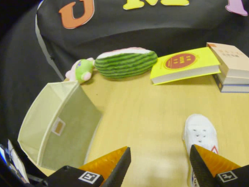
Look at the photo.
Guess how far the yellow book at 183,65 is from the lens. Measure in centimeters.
Approx. 37.5 cm
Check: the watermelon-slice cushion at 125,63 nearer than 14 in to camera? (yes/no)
No
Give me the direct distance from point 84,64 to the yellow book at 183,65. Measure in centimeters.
Approx. 47.1 cm
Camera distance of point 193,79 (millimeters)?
Approx. 417 mm
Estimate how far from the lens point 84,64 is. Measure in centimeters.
Approx. 57.0 cm
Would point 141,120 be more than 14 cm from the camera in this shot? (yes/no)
Yes
